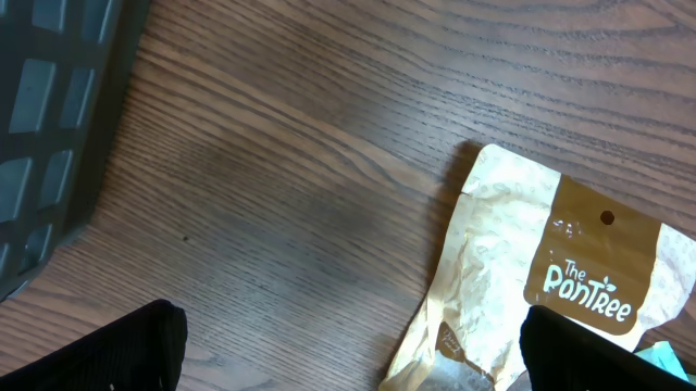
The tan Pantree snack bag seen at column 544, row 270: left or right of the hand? right
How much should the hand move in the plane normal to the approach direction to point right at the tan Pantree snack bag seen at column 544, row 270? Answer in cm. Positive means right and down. [9.6, 3.6]
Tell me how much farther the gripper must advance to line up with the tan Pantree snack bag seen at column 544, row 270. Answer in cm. 6.8
